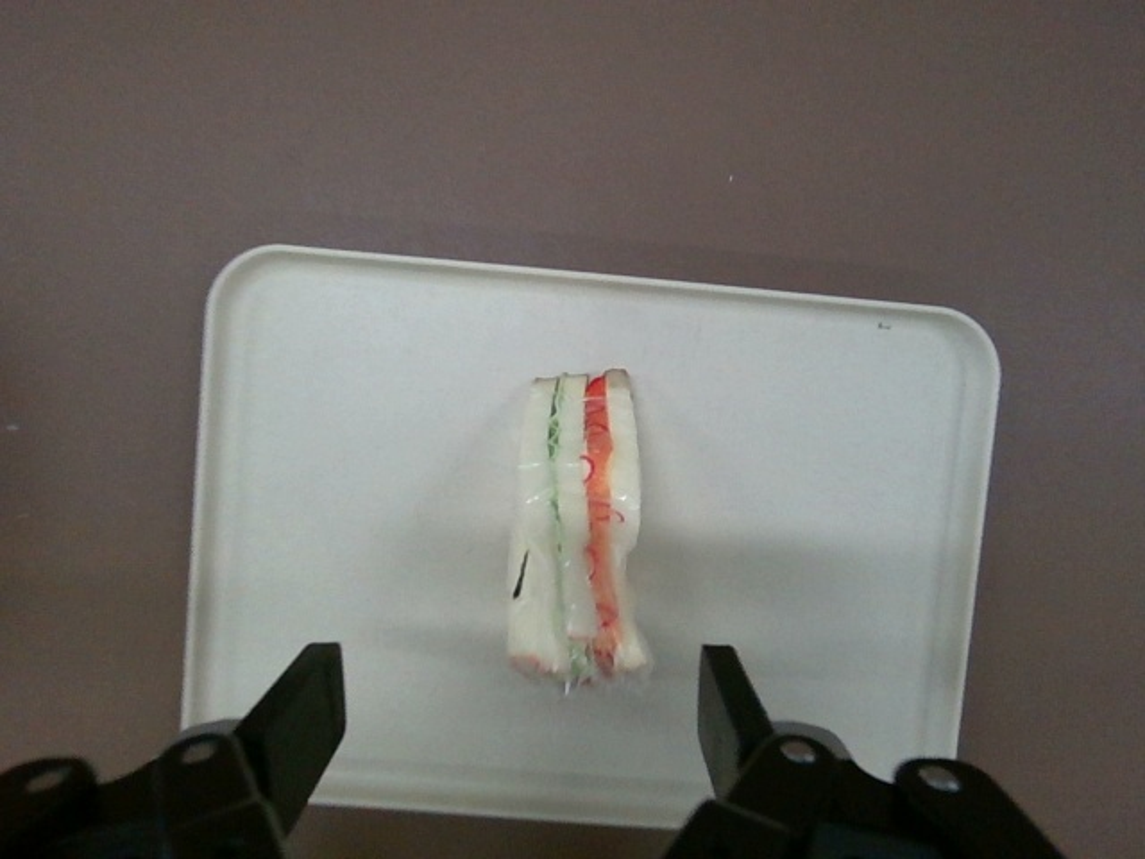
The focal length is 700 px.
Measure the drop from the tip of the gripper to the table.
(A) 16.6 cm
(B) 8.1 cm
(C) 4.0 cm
(A) 16.6 cm
